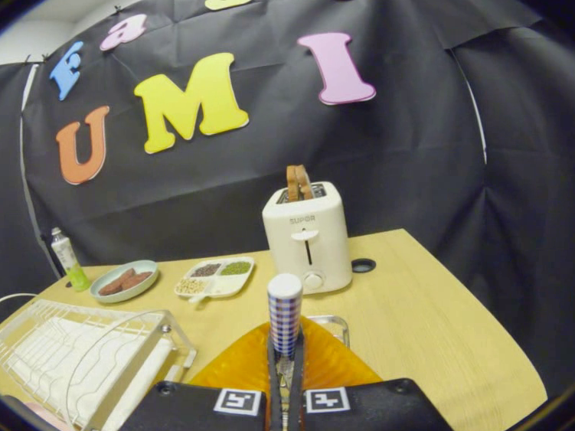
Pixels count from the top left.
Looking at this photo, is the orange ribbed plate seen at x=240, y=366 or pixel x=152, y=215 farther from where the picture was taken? pixel x=152, y=215
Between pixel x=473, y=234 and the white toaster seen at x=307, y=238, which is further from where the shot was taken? pixel x=473, y=234
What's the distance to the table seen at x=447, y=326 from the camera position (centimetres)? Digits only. 23.6
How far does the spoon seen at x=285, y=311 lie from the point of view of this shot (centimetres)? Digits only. 9.4
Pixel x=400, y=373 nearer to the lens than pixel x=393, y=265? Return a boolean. True
